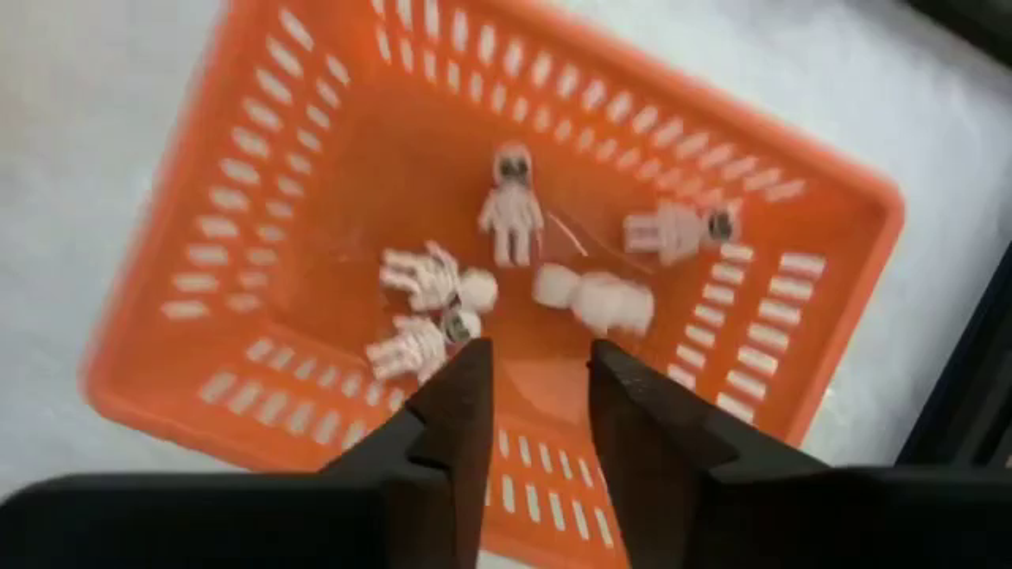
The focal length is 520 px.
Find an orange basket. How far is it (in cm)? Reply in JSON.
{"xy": [317, 143], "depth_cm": 14.6}
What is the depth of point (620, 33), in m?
0.16
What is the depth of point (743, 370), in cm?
14.0
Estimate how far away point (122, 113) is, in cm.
15.1
